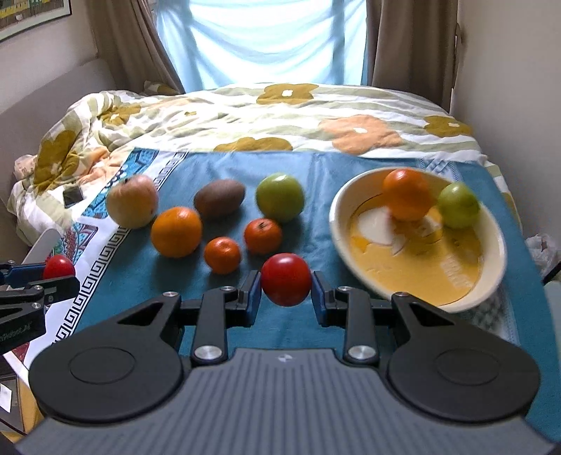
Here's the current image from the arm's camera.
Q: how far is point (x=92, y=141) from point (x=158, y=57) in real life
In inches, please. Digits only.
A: 34.2
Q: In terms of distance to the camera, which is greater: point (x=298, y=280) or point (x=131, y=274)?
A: point (x=131, y=274)
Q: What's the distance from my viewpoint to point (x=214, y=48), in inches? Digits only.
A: 54.6
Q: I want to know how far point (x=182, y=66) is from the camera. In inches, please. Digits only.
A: 58.2
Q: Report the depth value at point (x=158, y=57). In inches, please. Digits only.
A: 53.3
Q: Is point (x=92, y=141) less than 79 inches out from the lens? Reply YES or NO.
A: YES
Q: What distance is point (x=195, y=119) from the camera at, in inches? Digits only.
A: 40.2
